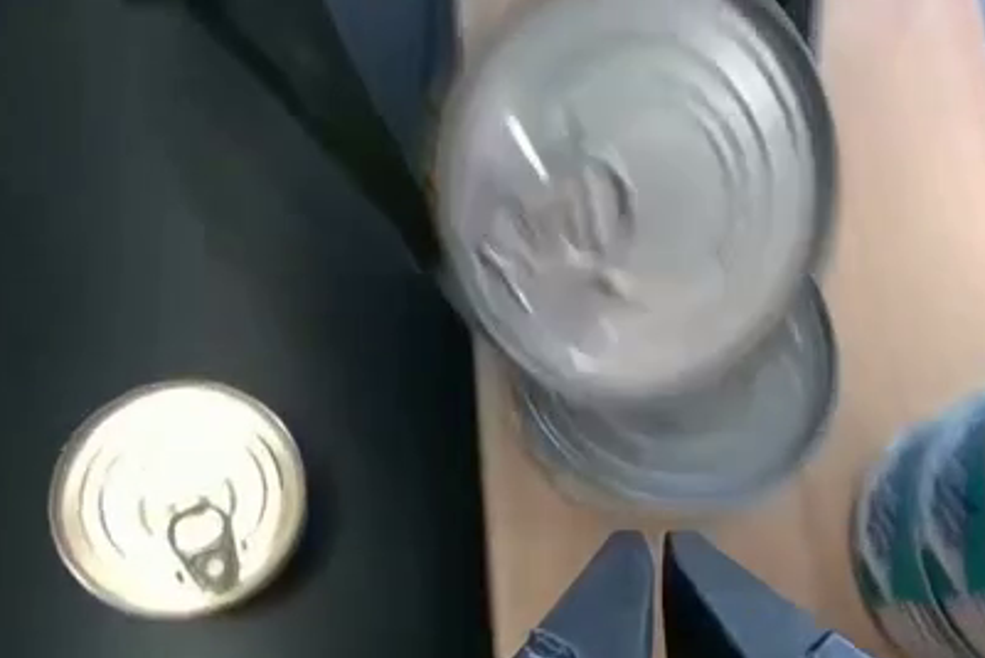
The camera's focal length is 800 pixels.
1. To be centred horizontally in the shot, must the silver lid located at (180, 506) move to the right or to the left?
right
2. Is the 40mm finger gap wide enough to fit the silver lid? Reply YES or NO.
NO
